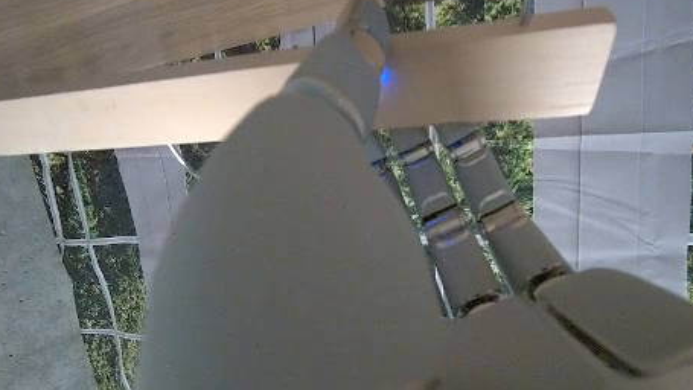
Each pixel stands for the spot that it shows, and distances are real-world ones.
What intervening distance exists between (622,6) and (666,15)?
42 mm

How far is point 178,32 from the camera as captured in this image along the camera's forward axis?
0.49 m

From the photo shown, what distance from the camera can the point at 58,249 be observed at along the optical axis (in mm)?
815

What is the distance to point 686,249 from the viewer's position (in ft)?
1.13

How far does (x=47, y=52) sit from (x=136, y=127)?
469mm

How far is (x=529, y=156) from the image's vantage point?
40.3 cm

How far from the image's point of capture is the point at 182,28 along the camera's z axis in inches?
18.82

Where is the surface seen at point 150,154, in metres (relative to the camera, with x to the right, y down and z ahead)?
(-0.360, -0.064, 0.658)

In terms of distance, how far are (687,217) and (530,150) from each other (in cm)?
17.2

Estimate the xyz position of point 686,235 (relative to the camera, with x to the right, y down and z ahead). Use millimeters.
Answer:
(369, 40, 345)

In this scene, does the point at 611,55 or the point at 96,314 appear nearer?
the point at 611,55

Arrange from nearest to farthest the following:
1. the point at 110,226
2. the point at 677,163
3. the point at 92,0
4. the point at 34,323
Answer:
the point at 677,163
the point at 92,0
the point at 110,226
the point at 34,323

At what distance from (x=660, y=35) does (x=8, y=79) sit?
92.7 cm

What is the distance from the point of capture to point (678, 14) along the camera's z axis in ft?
1.13

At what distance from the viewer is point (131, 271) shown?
2.365 feet

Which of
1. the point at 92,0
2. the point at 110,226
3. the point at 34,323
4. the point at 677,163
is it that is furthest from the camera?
the point at 34,323

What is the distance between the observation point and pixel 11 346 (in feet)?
2.47

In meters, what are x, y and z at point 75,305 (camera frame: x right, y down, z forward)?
(-0.634, 0.242, 0.811)

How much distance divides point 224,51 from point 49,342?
2.543ft

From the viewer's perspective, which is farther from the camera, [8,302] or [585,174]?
[8,302]

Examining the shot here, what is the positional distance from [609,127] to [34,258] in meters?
1.11

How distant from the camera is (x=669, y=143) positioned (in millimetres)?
350

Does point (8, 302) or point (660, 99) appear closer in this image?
point (660, 99)
